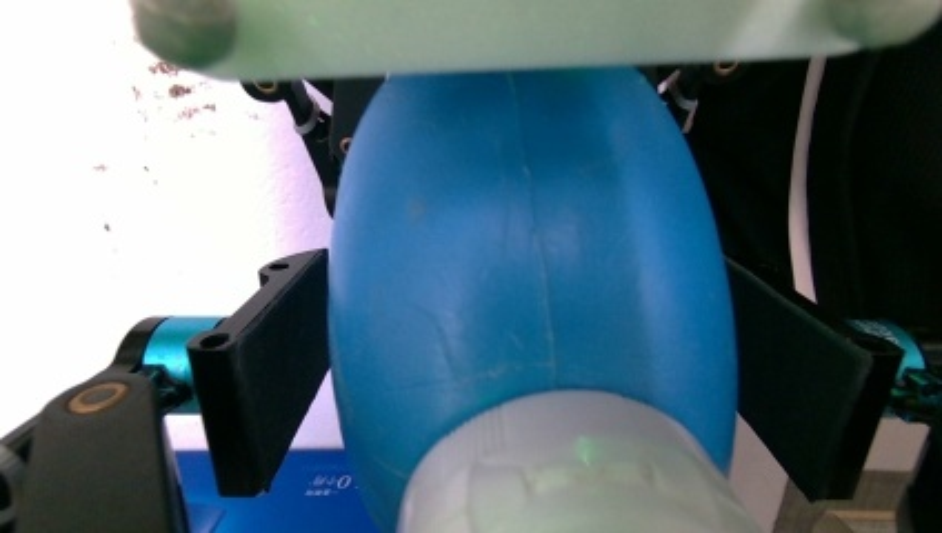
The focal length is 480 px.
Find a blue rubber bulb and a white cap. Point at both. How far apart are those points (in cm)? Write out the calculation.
Blue rubber bulb: at (527, 274), depth ≈ 6.1 cm
White cap: at (574, 460), depth ≈ 5.1 cm
Difference in the image plane ≈ 2.0 cm
Depth difference = 6.1 - 5.1 = 1.0 cm
Distance = √(difference in the image plane² + depth difference²) = √(2.0² + 1.0²) = 2.2 cm
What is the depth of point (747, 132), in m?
0.353
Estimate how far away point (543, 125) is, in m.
0.064
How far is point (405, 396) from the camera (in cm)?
6.1
